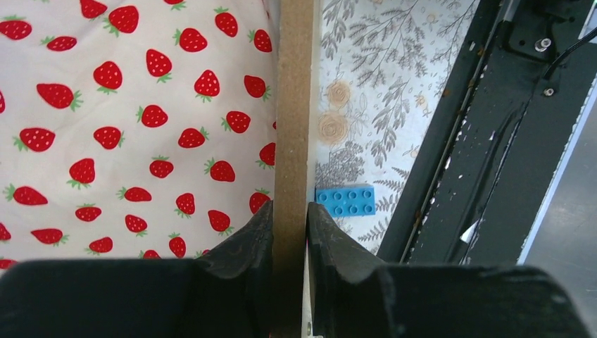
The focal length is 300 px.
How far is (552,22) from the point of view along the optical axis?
33.5 centimetres

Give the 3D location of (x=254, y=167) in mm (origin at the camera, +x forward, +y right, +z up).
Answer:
(220, -33, 3)

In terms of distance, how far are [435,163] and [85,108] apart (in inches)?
13.73

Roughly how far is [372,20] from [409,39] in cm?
4.9

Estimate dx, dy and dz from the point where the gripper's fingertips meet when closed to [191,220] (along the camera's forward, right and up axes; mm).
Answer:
(76, -78, -17)

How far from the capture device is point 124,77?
0.20 metres

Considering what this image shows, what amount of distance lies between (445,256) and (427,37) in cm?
26.3

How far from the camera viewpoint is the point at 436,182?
36.3 cm

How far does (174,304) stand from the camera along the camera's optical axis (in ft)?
0.10

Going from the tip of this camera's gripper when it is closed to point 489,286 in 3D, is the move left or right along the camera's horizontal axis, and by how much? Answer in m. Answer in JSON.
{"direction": "right", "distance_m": 0.022}

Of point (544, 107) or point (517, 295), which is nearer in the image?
point (517, 295)

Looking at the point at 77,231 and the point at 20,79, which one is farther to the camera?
the point at 77,231

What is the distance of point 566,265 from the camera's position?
1.166 ft

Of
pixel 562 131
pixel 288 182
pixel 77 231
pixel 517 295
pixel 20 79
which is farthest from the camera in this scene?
pixel 562 131

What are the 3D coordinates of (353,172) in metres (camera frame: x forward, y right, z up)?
(0.368, 0.065, -0.001)

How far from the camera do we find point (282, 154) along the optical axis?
0.11 metres

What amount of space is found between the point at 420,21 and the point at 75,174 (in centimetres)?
37.6

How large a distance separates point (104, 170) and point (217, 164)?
7.4 cm

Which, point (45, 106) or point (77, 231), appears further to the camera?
point (77, 231)

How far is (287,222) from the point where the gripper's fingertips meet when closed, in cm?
3.9

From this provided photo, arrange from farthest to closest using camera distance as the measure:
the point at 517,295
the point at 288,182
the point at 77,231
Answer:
the point at 77,231, the point at 288,182, the point at 517,295

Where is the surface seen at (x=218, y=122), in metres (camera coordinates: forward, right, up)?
(0.213, -0.057, 0.035)

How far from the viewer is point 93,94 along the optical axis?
0.20 metres

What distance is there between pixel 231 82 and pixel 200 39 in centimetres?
3.6

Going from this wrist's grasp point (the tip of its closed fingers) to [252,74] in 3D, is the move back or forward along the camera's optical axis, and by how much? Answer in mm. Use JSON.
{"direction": "forward", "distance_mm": 60}

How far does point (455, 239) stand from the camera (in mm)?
363

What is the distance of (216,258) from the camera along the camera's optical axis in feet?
0.26
